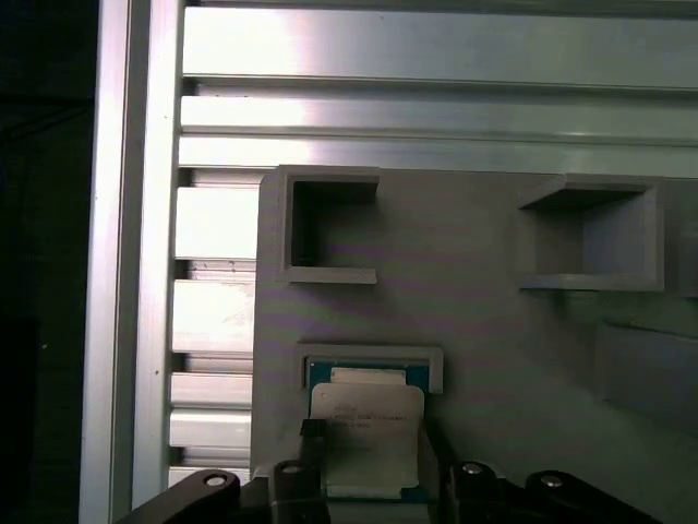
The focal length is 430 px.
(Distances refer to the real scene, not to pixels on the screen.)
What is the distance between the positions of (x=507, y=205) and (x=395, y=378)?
0.085 m

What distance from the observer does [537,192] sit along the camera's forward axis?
16.4cm

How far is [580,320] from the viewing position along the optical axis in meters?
0.178

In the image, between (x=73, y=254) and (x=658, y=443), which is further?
(x=73, y=254)

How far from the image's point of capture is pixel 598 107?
18.8cm

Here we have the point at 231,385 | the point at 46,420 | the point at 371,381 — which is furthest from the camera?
the point at 46,420

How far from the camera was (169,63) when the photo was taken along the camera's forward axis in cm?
18.7

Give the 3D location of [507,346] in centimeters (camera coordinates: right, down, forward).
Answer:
(6.6, 3.3, 17.8)

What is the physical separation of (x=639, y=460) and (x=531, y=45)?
0.182 meters

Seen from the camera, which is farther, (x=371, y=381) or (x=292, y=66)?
(x=292, y=66)

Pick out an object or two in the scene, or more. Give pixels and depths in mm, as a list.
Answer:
- grey fixture (491, 329): 178 mm
- cpu (365, 438): 161 mm

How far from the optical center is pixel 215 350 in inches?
7.32

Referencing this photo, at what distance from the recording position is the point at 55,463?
3.309 ft

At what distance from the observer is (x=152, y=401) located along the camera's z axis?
18.5cm

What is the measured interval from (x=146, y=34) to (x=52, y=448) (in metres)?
1.149

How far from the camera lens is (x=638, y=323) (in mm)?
178

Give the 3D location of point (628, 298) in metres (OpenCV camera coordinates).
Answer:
(0.117, 0.013, 0.179)

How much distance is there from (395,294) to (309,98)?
0.305 feet
